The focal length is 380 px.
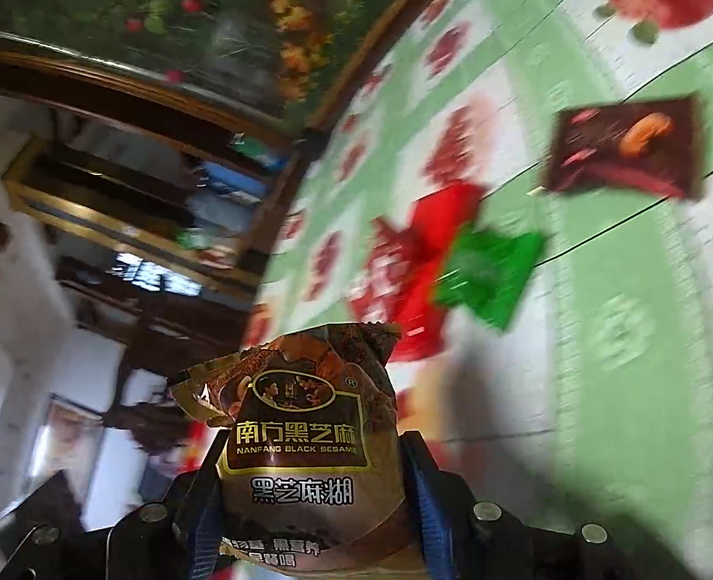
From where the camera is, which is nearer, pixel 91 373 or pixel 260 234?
pixel 260 234

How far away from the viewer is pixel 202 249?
7.141ft

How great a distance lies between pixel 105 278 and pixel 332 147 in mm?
3816

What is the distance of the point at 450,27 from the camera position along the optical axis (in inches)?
14.32

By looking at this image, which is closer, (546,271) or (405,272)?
(546,271)

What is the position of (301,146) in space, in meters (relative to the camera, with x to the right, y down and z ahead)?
(-0.105, -0.292, 0.731)

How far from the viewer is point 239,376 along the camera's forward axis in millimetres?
121

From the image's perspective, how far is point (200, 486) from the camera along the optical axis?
0.266ft

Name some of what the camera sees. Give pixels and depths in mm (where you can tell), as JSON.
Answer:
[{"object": "brown black-sesame packet", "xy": [307, 440], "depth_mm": 94}, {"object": "dark brown square packet", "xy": [624, 147]}]

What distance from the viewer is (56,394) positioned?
12.620 feet

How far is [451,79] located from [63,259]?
430.5cm

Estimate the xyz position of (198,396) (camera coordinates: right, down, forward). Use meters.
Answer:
(-0.056, 0.037, 0.124)

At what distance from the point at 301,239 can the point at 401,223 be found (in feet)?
1.062

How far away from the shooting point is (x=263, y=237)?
6.197 feet

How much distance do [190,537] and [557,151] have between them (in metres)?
0.183

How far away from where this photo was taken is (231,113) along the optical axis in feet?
4.898

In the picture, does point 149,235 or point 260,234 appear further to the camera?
point 149,235

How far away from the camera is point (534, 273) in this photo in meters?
0.146
